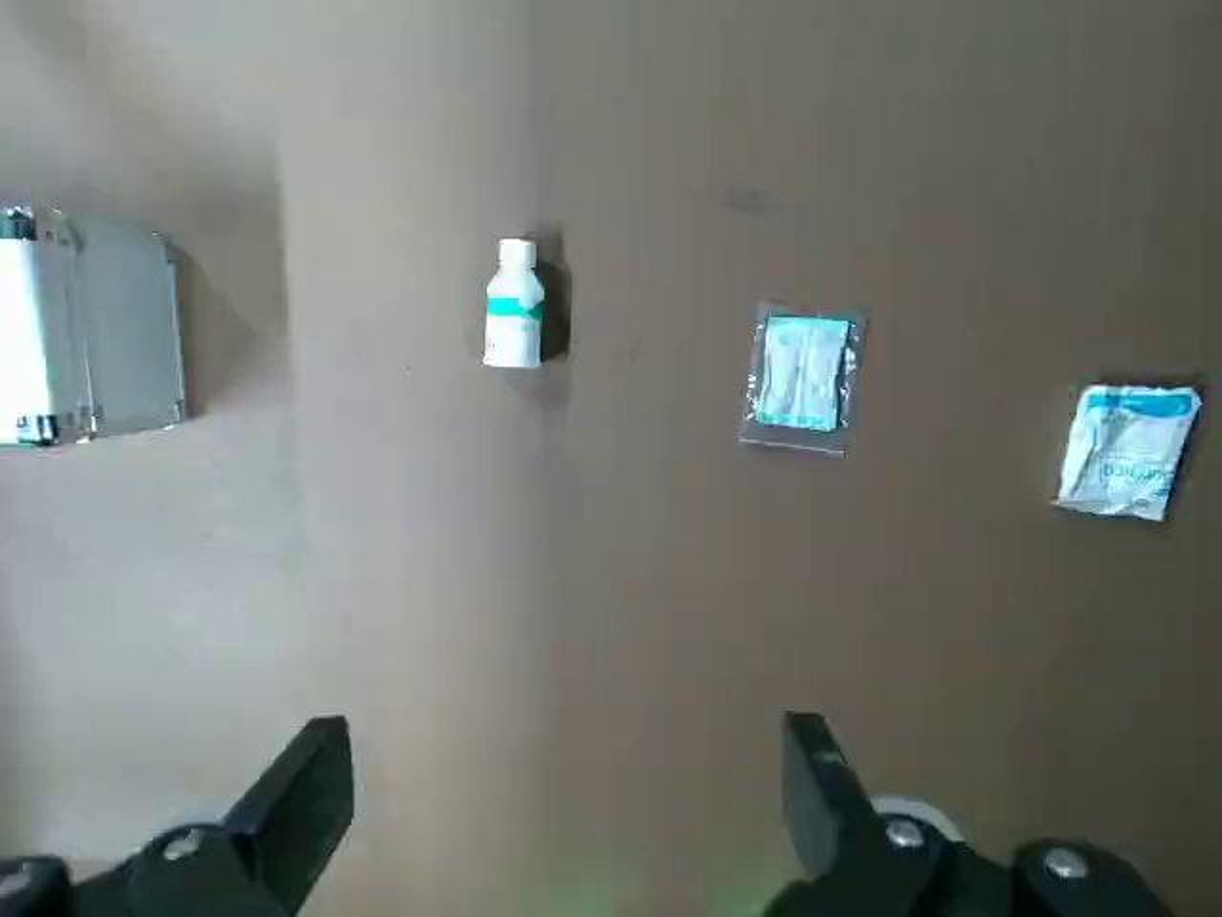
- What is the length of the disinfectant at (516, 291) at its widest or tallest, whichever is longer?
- Roughly 10.0 centimeters.
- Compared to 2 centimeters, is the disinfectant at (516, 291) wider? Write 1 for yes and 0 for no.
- 1
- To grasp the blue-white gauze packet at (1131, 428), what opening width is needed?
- Roughly 8.7 centimeters.
